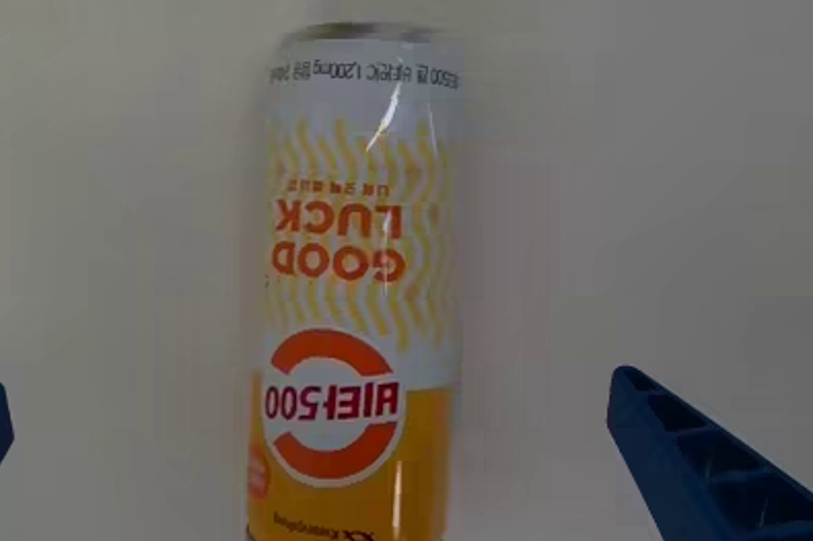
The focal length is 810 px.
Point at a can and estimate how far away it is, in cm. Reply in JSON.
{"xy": [350, 299], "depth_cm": 19.2}
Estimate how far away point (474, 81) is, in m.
0.238
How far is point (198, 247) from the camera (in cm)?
24.8
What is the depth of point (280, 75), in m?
0.206
